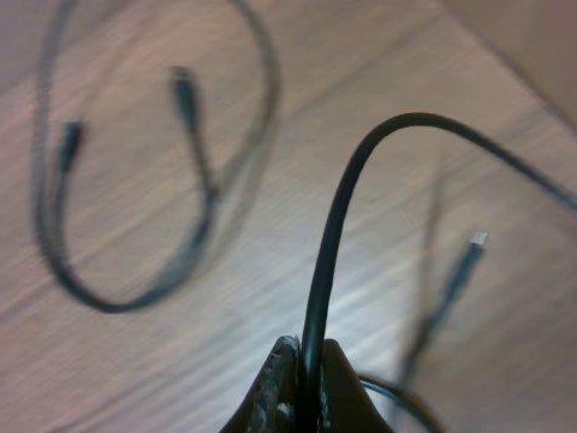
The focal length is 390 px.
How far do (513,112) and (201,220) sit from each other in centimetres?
19.3

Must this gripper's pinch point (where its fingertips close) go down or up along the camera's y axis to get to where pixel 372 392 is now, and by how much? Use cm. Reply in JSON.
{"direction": "down", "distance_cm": 5.4}

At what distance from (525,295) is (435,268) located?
1.75 inches

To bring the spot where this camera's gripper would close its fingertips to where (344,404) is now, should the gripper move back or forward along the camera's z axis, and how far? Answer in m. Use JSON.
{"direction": "back", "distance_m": 0.033}

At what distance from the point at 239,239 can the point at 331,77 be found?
11.7 centimetres

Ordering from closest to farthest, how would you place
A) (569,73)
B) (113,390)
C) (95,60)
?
1. (569,73)
2. (113,390)
3. (95,60)

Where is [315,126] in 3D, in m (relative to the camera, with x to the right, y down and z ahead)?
(0.017, -0.055, 0.240)

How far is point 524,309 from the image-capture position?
18.2cm

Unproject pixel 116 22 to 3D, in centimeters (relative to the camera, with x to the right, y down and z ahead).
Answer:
(-13.5, -15.3, 31.4)

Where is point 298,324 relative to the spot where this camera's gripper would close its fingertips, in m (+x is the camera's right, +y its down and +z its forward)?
(-0.001, 0.024, 0.118)

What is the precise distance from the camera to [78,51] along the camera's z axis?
1.040 feet

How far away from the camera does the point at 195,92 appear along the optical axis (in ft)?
0.896

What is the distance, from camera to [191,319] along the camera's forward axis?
23.2 cm

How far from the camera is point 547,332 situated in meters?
0.177

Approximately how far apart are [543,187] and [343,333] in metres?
0.130

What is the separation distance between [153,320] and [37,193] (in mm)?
137

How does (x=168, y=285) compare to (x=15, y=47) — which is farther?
(x=15, y=47)

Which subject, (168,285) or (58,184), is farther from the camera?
(58,184)

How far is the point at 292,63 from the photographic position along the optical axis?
0.257 m

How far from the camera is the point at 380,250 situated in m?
0.210

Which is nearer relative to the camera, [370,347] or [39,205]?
[370,347]

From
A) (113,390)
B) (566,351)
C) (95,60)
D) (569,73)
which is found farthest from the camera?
(95,60)

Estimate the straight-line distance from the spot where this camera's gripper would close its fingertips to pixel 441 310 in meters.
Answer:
0.122

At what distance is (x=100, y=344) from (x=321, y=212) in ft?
0.515

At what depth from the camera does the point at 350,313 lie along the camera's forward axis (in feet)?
0.677

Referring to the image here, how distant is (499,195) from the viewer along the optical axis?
0.652 feet

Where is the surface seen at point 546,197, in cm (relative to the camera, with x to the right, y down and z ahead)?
(13.4, -1.0, 19.1)
